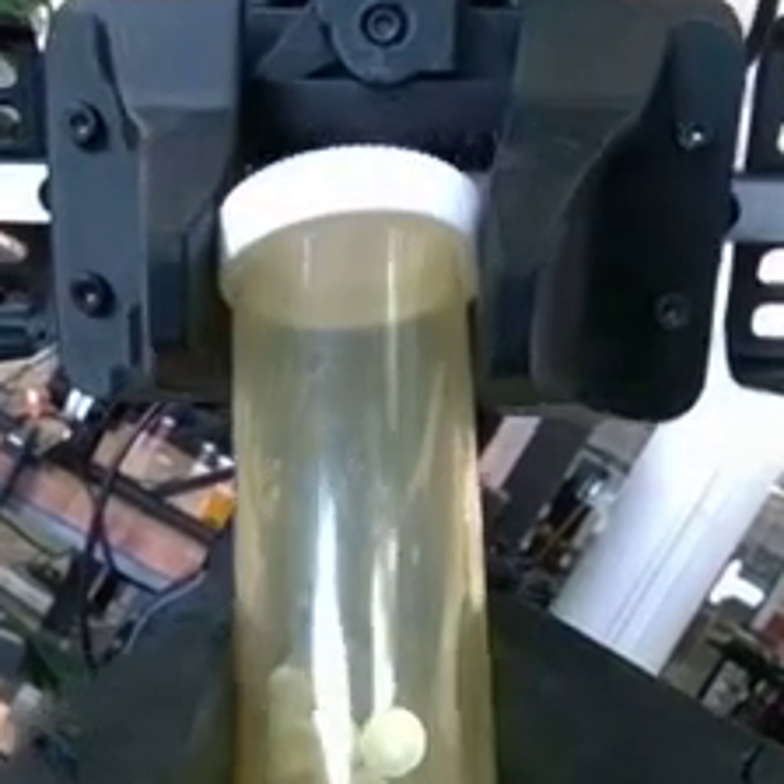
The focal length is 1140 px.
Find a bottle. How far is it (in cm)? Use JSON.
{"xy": [348, 222], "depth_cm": 10.7}
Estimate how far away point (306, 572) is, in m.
0.098
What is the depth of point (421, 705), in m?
0.094
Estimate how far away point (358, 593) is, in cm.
9.7
